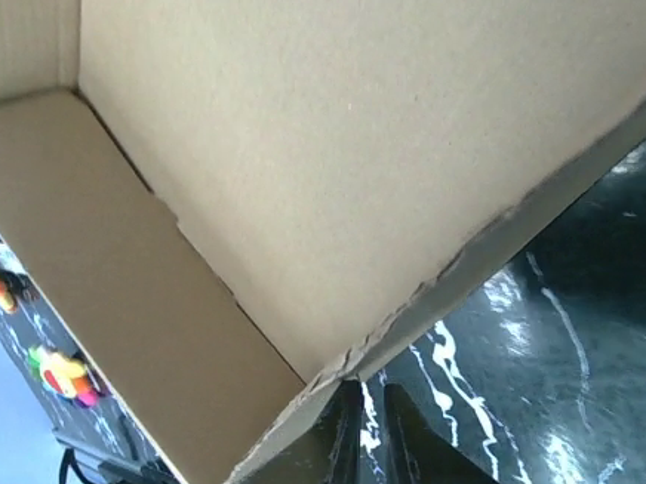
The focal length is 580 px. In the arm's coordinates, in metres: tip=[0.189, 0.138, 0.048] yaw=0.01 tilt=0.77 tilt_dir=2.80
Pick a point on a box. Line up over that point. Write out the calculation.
Box: at (251, 166)
Spot straight below the gripper: (454, 328)
Gap right in the image: about -0.085 m
Gap up in the image: about 0.029 m
Image right, in the arm's axes = (cos(yaw), sin(yaw)) = (cos(0.01), sin(0.01)) = (1.000, 0.010)
Image up, in the arm's axes = (-sin(yaw), cos(yaw)) = (-0.010, 1.000)
Move = gap right * image right + gap up * image up = -0.085 * (1.000, 0.010) + 0.029 * (-0.010, 1.000) = (-0.085, 0.028) m
New position = tip + move = (0.189, 0.138) + (-0.085, 0.028) = (0.104, 0.166) m
Length of the move = sqrt((-0.085)^2 + 0.028^2) = 0.089 m
Already lined up (within 0.02 m)? 0.089 >= 0.02, so no
